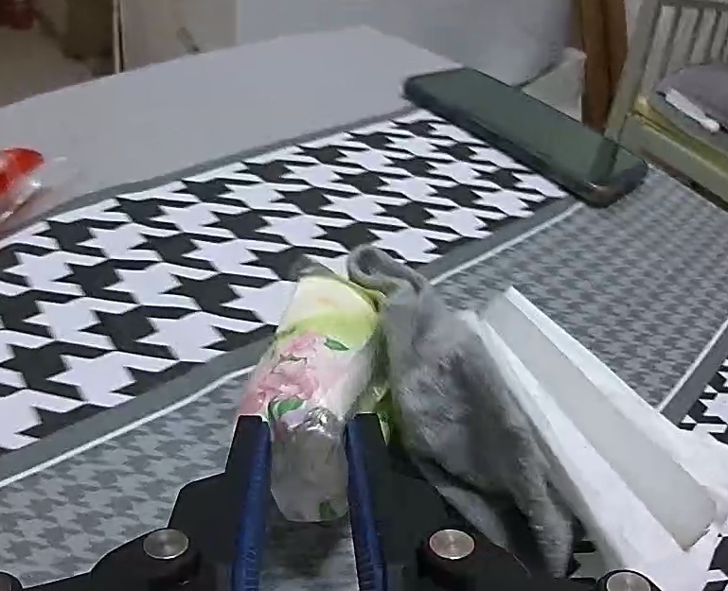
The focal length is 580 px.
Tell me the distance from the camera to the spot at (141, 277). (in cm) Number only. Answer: 22.4
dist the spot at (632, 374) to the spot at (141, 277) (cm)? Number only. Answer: 20.3
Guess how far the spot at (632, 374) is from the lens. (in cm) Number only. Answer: 21.7
